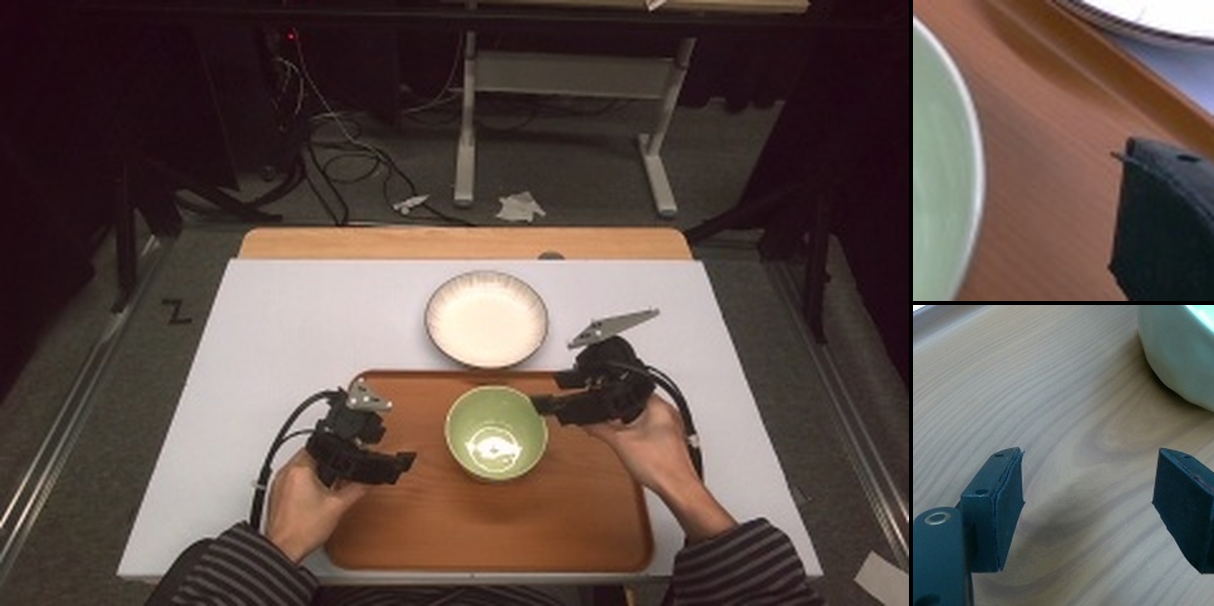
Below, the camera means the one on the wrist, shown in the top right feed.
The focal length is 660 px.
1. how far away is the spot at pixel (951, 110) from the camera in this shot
6.4 inches from the camera.
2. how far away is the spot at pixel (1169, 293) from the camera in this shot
3.7 inches from the camera.
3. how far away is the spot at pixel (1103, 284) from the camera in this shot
8.0 inches from the camera.
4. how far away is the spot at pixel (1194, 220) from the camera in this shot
3.4 inches from the camera.
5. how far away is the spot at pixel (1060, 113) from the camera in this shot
8.8 inches from the camera.
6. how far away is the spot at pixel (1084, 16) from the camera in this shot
8.7 inches from the camera.
